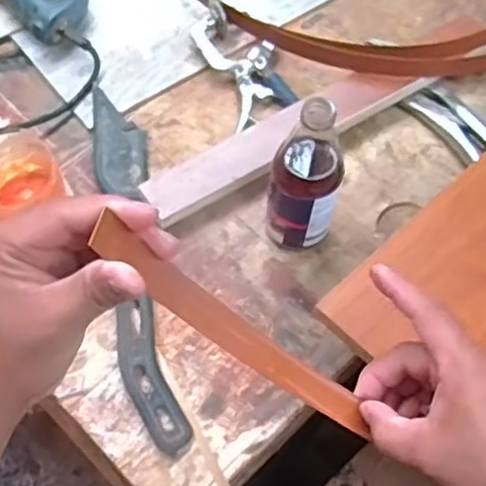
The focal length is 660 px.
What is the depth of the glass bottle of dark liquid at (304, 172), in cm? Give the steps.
Opposite edges: (326, 98), (288, 250)
Real span across the line of sight ~ 13.7 cm
Span in pixels = sqrt((326 - 288)**2 + (250 - 98)**2) = 157 px
Distance from the camera = focal length * real span / span in pixels = 660 * 13.7 / 157 = 57.6 cm
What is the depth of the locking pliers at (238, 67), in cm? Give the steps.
Opposite edges: (211, 0), (261, 101)
Real span across the line of sight ~ 12.4 cm
Span in pixels = sqrt((261 - 211)**2 + (101 - 0)**2) = 113 px
Distance from the camera = focal length * real span / span in pixels = 660 * 12.4 / 113 = 72.4 cm
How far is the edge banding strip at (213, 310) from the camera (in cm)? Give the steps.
Opposite edges: (95, 228), (369, 435)
Real span across the line of sight ~ 18.7 cm
Span in pixels = sqrt((369 - 95)**2 + (435 - 228)**2) = 343 px
Distance from the camera = focal length * real span / span in pixels = 660 * 18.7 / 343 = 36.0 cm
